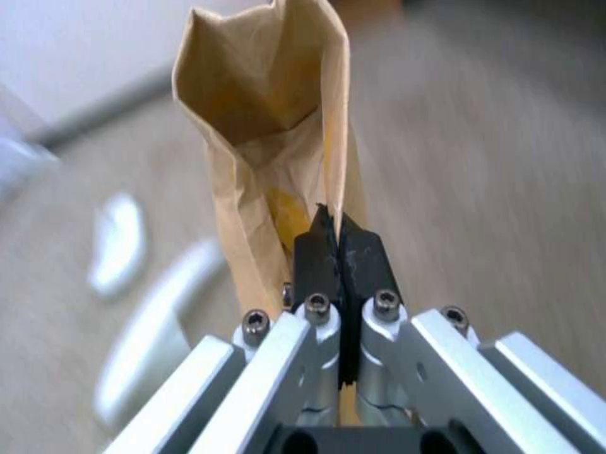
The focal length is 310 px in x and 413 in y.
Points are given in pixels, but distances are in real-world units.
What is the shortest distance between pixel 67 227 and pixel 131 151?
10.74 inches

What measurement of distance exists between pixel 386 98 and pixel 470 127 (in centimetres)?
21.0

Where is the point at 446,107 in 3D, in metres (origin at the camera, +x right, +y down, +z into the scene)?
(0.292, -0.185, 0.630)

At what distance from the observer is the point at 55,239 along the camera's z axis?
82.1 cm

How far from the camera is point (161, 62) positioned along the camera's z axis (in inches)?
49.16

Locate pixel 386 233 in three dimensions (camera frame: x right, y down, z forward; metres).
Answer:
(0.130, 0.007, 0.487)

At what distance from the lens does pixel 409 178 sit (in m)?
0.542

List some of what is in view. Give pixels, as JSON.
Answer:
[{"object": "brown cardboard box", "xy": [264, 133]}]

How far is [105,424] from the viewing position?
415 millimetres

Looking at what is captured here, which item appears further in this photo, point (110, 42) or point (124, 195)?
point (110, 42)

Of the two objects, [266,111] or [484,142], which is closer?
[266,111]

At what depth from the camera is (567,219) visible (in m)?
0.404

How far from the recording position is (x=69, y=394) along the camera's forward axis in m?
0.491

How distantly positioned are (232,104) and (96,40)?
1.333m

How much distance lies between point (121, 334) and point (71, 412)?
0.105 meters

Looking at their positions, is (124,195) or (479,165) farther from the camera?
(124,195)

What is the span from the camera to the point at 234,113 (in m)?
0.187

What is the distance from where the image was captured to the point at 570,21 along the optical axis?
65.3 cm
